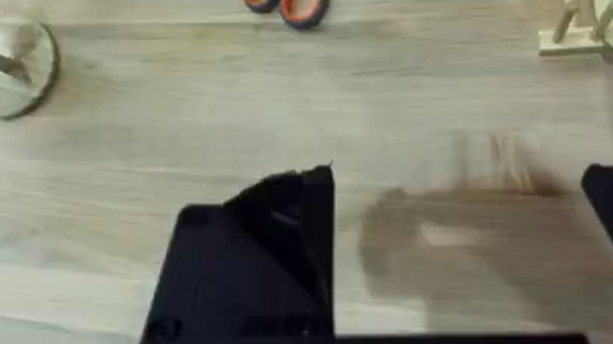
The surface at (488,203) sits 41 centimeters from the camera.
In this image, the depth of the surface at (464,280) is roughly 41 centimeters.
In the depth comparison of the surface at (438,300) and the surface at (37,11), the closer one is the surface at (438,300).
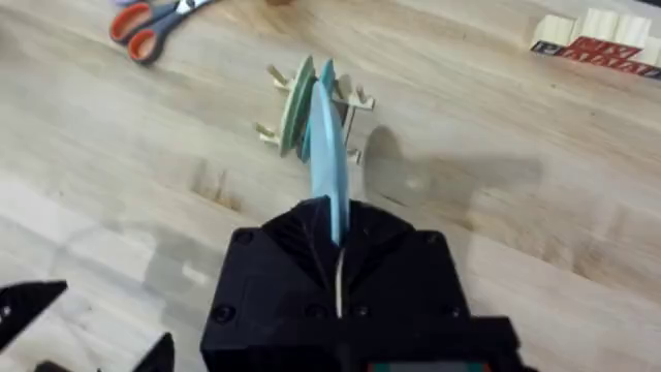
The rack near (362,101) sits 45 centimeters from the camera.
In this image, the depth of the surface at (414,198) is roughly 46 centimeters.
